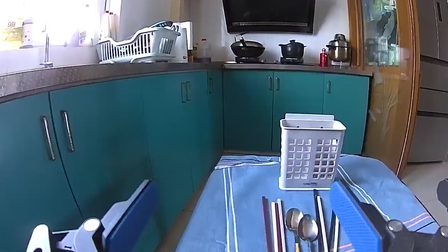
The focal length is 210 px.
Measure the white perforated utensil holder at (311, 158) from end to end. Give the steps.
Real size ~ 18.6 cm
Opposite edges: (311, 190), (313, 114)
Size in the image = sqrt((313 - 311)**2 + (190 - 114)**2) = 76 px
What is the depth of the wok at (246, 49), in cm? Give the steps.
Real size ~ 29.1 cm
Opposite edges: (231, 44), (261, 55)
Size in the image = sqrt((261 - 231)**2 + (55 - 44)**2) = 32 px
Distance from the camera = focal length * real size / size in the image = 210 * 29.1 / 32 = 191.0 cm
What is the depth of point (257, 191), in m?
0.479
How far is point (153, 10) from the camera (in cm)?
148.4
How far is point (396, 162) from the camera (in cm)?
112.4
